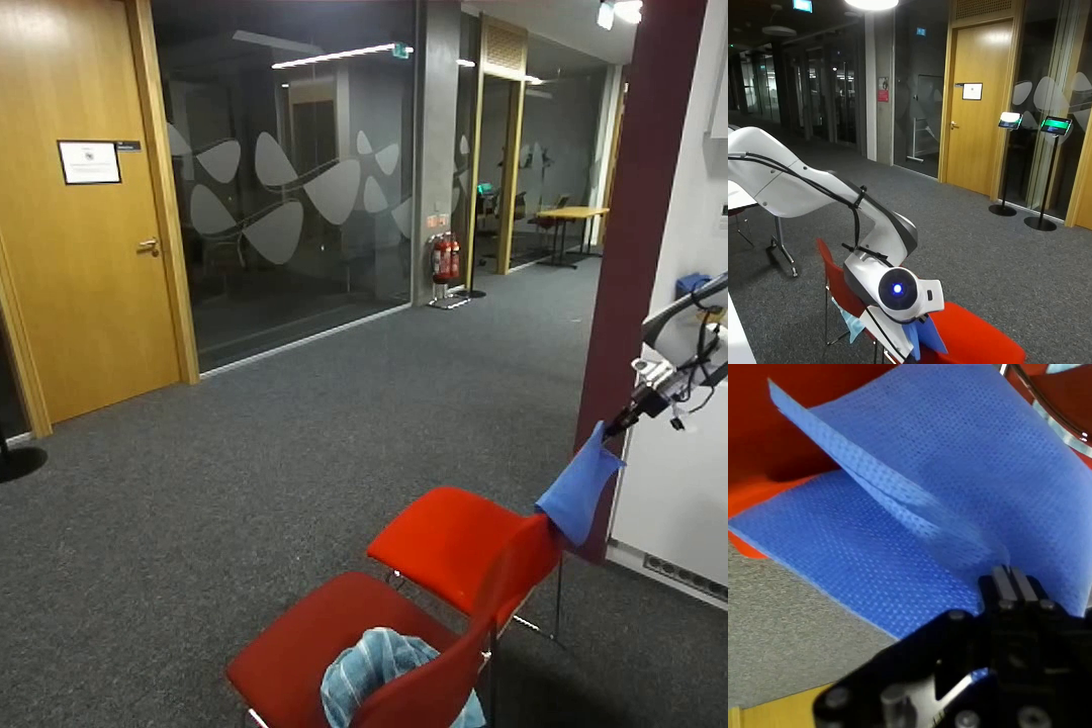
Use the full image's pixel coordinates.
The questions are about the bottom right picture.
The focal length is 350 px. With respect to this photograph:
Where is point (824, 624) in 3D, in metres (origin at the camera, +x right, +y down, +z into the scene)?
(-0.491, 0.456, 2.055)

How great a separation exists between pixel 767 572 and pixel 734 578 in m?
0.122

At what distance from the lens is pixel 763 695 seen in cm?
262.1

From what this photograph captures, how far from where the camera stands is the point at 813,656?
2361mm

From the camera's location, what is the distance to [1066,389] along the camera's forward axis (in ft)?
1.630

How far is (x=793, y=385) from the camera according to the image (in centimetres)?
35.0

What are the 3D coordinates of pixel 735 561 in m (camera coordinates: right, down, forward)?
(-0.671, 0.058, 1.399)

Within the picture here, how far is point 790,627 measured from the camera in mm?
1957

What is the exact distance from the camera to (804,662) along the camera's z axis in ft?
7.827

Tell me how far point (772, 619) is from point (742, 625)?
0.445 ft

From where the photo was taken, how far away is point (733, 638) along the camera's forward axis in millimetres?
1853

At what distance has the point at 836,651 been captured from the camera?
2.429 meters
